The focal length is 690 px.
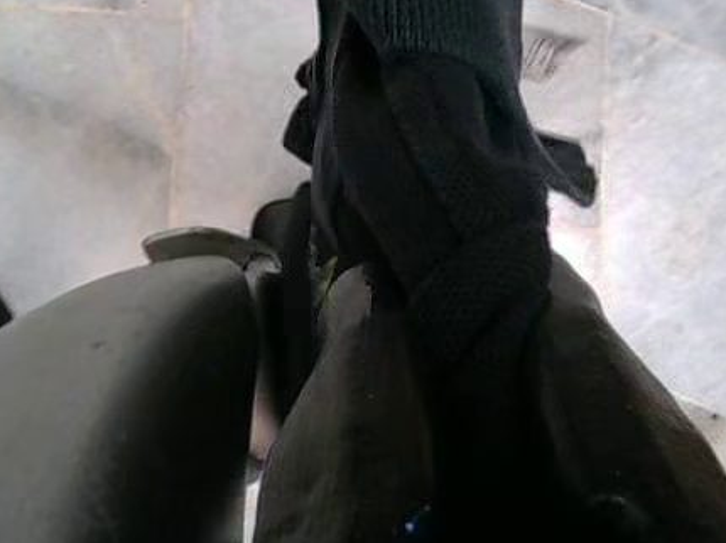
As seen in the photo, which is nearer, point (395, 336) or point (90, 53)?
point (395, 336)

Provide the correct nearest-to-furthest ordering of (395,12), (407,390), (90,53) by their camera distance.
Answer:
(407,390), (395,12), (90,53)

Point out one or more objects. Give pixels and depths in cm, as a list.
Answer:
- black shirt (438, 188): 7.3 cm

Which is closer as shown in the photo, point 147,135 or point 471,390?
point 471,390

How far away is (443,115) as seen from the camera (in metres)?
0.077

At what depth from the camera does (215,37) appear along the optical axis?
0.580 metres

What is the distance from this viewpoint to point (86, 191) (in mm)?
595

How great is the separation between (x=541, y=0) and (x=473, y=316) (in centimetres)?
59.6

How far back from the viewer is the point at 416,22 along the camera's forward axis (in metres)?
0.082

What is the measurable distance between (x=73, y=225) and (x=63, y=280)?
52mm

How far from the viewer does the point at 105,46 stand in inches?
22.75

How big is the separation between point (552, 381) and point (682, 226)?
0.638m

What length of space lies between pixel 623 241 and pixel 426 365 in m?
0.614

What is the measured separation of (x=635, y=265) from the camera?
63.8 centimetres

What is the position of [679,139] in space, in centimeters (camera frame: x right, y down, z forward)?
(28.5, -12.0, 62.0)

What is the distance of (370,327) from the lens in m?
0.069

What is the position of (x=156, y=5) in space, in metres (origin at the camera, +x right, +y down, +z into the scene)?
(-0.180, -0.230, 0.574)

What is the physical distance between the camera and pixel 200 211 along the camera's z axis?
1.976 ft
